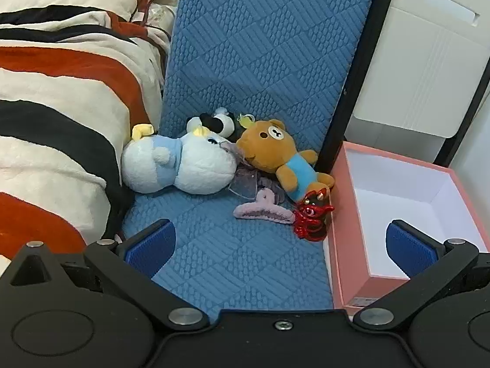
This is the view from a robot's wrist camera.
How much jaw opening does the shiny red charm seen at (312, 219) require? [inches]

3.0

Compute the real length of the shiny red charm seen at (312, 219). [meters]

0.121

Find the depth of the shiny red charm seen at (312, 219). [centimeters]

57.1

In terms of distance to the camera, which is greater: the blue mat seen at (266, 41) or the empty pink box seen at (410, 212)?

empty pink box

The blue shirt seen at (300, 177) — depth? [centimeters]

62.1

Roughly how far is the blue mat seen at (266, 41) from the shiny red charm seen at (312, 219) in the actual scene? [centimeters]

39.6

